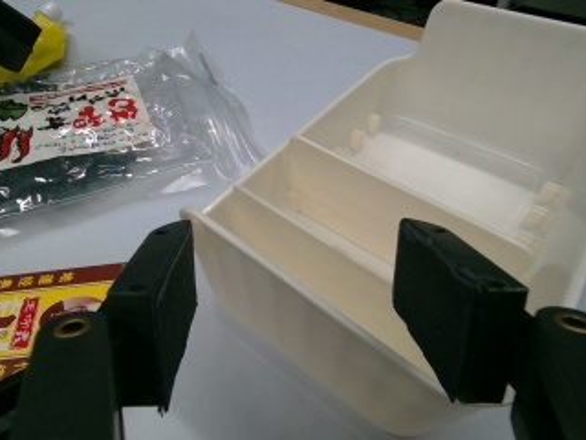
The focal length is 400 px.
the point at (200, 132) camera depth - 317 mm.
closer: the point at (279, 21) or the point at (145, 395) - The point at (145, 395).
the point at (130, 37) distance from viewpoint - 420 mm.
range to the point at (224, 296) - 192 mm.
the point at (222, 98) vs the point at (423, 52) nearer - The point at (423, 52).
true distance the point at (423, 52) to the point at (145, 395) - 289 mm.
